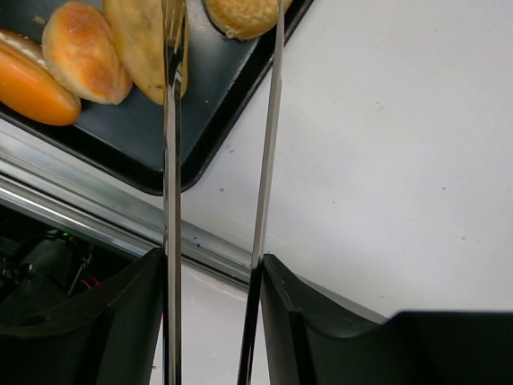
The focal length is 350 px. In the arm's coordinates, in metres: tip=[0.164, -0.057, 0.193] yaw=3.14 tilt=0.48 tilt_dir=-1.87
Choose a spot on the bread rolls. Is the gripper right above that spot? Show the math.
Bread rolls: at (82, 54)
Spot straight below the gripper: (190, 153)
Gap right in the image ≈ -0.067 m
Gap up in the image ≈ 0.080 m
Image right, in the arm's axes = (cos(yaw), sin(yaw)) = (cos(3.14), sin(3.14)) = (-1.000, 0.002)
Image up, in the arm's axes = (-sin(yaw), cos(yaw)) = (-0.002, -1.000)
Move = gap right × image right + gap up × image up = -0.067 × (-1.000, 0.002) + 0.080 × (-0.002, -1.000) = (0.067, -0.080) m
Goal = tip + move = (0.164, -0.057) + (0.067, -0.080) = (0.231, -0.137) m
Length of the move = √(0.067² + (-0.080)²) = 0.104 m
Lined up (within 0.02 m)? 0.104 ≥ 0.02, so no
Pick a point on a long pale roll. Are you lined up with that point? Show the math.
Long pale roll: at (141, 45)
Spot straight below the gripper: (190, 153)
Gap right in the image ≈ -0.030 m
Gap up in the image ≈ 0.085 m
Image right, in the arm's axes = (cos(yaw), sin(yaw)) = (cos(3.14), sin(3.14)) = (-1.000, 0.002)
Image up, in the arm's axes = (-sin(yaw), cos(yaw)) = (-0.002, -1.000)
Move = gap right × image right + gap up × image up = -0.030 × (-1.000, 0.002) + 0.085 × (-0.002, -1.000) = (0.030, -0.085) m
Goal = tip + move = (0.164, -0.057) + (0.030, -0.085) = (0.194, -0.142) m
Length of the move = √(0.030² + (-0.085)²) = 0.090 m
Lined up (within 0.02 m)? 0.090 ≥ 0.02, so no
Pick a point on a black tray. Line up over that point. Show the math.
Black tray: at (235, 99)
Spot straight below the gripper: (190, 153)
Gap right in the image ≈ 0.039 m
Gap up in the image ≈ 0.046 m
Image right, in the arm's axes = (cos(yaw), sin(yaw)) = (cos(3.14), sin(3.14)) = (-1.000, 0.002)
Image up, in the arm's axes = (-sin(yaw), cos(yaw)) = (-0.002, -1.000)
Move = gap right × image right + gap up × image up = 0.039 × (-1.000, 0.002) + 0.046 × (-0.002, -1.000) = (-0.039, -0.046) m
Goal = tip + move = (0.164, -0.057) + (-0.039, -0.046) = (0.125, -0.103) m
Length of the move = √((-0.039)² + (-0.046)²) = 0.060 m
Lined up before moving (within 0.02 m)? 0.060 ≥ 0.02, so no
